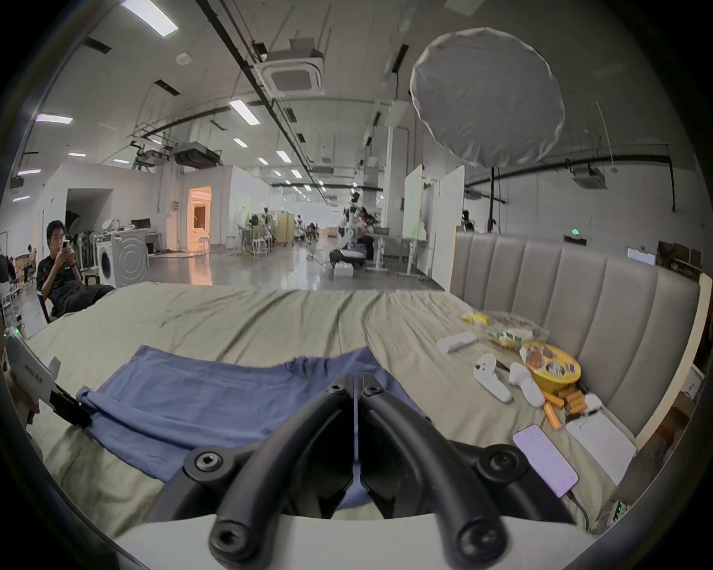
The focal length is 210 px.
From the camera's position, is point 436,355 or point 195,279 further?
point 195,279

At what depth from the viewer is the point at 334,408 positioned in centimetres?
7.6

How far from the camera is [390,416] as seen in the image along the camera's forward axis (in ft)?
0.226

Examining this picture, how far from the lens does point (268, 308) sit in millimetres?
750

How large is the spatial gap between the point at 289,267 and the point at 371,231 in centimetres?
177.2

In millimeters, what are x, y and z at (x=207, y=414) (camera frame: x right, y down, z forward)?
(-255, 220, 256)

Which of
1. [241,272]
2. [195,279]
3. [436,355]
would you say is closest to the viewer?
[436,355]

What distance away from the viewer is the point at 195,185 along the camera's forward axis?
501.7 centimetres

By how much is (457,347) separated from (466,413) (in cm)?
26.2

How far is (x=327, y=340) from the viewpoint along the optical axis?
57.2cm

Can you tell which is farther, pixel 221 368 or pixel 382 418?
pixel 221 368

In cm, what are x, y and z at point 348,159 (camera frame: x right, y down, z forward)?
(-30.9, -439.7, 654.9)

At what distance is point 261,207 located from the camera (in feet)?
21.470

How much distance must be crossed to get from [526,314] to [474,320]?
212mm

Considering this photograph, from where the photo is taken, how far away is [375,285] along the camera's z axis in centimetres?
319.9

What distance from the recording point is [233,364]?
403 millimetres

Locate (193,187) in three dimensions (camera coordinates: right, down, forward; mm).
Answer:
(-5290, -3159, 5008)

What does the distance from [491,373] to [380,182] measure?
6160mm

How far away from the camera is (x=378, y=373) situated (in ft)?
1.440

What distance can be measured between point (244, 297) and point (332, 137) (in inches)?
280.25

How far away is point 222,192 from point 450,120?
6906mm

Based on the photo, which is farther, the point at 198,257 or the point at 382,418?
the point at 198,257

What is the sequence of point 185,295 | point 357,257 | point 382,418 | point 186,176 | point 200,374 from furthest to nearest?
point 186,176 > point 357,257 > point 185,295 > point 200,374 > point 382,418
